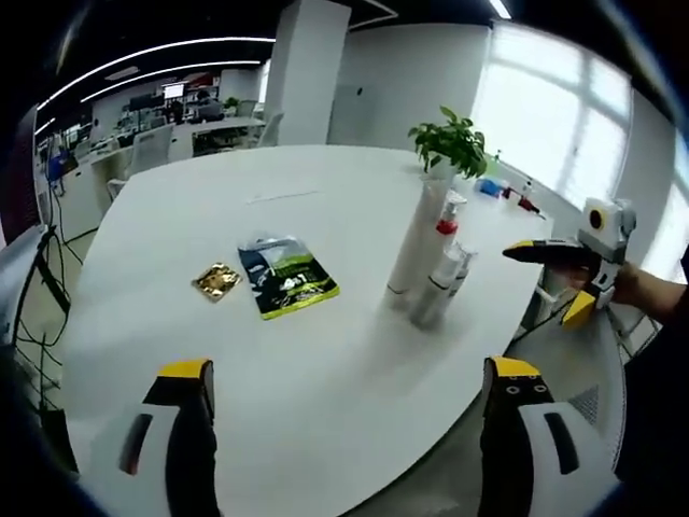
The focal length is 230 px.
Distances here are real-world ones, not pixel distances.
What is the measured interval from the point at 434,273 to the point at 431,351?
10.9 centimetres

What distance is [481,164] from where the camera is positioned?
0.866 meters

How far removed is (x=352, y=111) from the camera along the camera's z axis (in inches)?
120.08

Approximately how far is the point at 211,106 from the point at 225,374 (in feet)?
12.000

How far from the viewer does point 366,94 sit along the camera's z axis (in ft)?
9.023

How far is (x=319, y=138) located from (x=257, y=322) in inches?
125.24

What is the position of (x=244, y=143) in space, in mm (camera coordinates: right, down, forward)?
(-1469, -1614, 2677)

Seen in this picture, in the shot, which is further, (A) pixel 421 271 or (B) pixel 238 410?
(A) pixel 421 271

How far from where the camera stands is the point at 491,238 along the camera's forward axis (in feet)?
1.928

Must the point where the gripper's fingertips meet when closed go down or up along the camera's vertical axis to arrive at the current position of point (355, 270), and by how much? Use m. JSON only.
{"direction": "up", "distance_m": 0.030}

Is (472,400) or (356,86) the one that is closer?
(472,400)

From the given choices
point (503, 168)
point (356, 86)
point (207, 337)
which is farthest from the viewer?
point (356, 86)

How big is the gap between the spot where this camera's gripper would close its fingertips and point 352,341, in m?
0.155

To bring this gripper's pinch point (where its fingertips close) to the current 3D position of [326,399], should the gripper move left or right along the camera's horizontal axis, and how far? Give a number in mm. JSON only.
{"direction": "left", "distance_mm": 21}

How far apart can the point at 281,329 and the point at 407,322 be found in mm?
172

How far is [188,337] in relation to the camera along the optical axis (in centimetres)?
22.1

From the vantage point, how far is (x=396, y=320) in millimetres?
307

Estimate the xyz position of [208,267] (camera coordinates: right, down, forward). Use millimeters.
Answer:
(-229, 15, 319)

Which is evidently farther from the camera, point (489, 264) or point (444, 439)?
point (489, 264)

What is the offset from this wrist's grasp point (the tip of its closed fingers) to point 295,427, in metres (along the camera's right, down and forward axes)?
(-0.051, 0.117, 0.052)

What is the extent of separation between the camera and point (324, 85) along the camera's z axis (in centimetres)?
238.4

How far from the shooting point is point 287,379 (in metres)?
0.217

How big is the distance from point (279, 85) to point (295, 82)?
21.8 centimetres

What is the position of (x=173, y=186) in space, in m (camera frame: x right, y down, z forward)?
(-0.554, -0.226, 0.536)

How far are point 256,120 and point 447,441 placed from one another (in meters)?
3.046

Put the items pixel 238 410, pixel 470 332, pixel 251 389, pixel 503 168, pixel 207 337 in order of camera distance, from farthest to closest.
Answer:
1. pixel 503 168
2. pixel 470 332
3. pixel 207 337
4. pixel 251 389
5. pixel 238 410

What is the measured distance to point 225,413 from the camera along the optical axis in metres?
0.168
